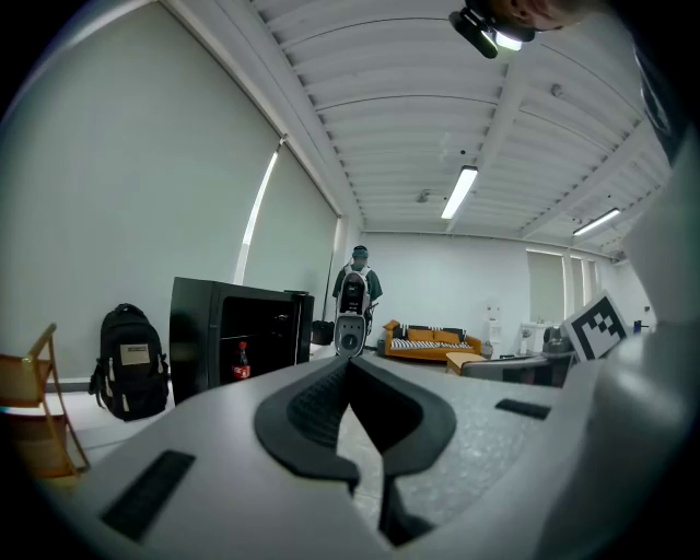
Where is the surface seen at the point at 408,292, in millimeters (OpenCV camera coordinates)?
(1284, 336, 3446)

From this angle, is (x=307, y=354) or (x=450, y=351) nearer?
(x=307, y=354)

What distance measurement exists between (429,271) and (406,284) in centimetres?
58.7

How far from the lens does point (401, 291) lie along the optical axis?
11.430ft

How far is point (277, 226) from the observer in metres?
1.49

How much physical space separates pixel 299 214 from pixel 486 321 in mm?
4004

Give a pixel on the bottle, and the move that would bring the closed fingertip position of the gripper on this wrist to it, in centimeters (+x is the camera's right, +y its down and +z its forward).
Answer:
(241, 360), offset (-40.3, 25.2, 39.3)

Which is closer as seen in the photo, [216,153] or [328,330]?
[216,153]

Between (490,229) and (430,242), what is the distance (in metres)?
1.50

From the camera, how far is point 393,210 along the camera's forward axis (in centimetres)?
316.8

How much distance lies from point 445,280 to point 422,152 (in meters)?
2.57

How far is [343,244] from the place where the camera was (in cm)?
291.9

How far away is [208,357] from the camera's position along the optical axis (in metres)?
0.30

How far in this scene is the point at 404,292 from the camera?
3.47m

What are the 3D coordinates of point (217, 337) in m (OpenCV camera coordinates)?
(-0.329, 0.151, 0.333)

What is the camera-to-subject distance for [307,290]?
2142mm

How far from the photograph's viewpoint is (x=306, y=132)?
4.505 ft

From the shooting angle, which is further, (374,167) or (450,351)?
(450,351)
